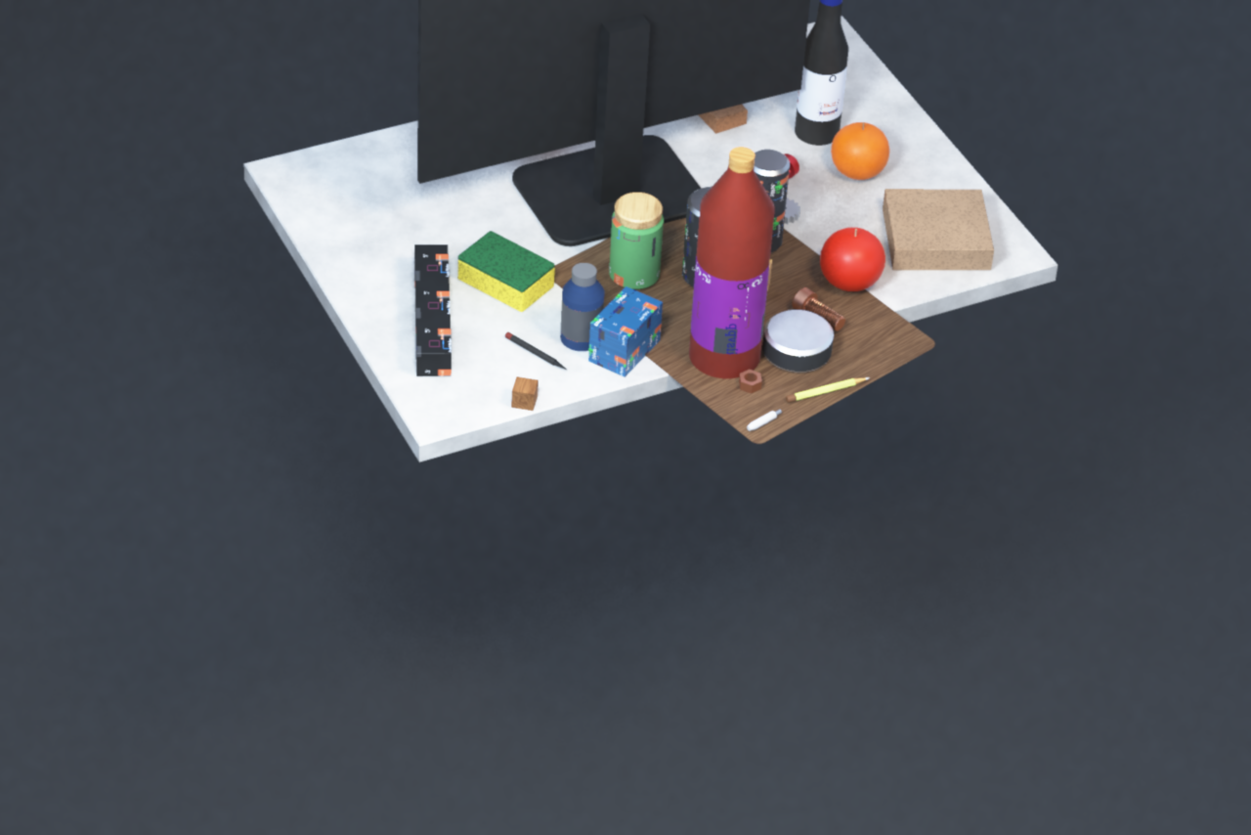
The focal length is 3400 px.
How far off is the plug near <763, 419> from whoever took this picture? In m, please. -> 4.08 m
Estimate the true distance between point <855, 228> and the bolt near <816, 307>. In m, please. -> 0.12 m
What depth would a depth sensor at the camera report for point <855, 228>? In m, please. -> 4.26 m
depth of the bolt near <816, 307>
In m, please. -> 4.22 m
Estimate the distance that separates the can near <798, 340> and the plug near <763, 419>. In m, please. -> 0.13 m
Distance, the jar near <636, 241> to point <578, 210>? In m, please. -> 0.18 m
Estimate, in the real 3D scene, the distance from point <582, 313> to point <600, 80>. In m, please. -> 0.32 m
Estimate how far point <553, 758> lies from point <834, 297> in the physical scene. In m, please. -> 0.78 m
